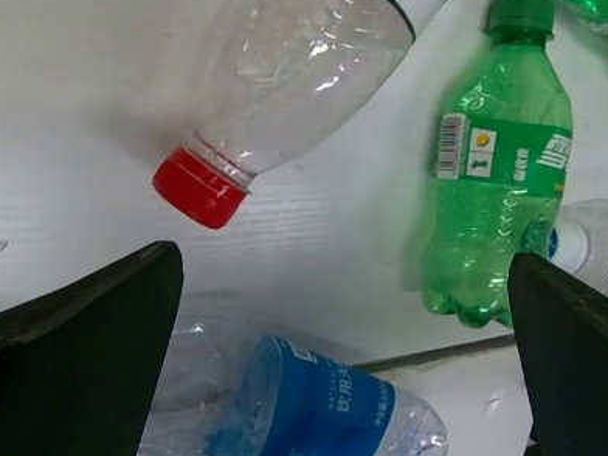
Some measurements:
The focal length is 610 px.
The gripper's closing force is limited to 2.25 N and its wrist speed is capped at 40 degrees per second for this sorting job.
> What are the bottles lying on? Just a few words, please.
A pale, whitish surface
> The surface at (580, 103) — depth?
33.9cm
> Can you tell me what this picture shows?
Several plastic bottles, some clear and one green, lie on a pale surface, with two dark gripper fingers reaching in from the sides.
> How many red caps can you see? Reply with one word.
One
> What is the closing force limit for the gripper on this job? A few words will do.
2.25 N
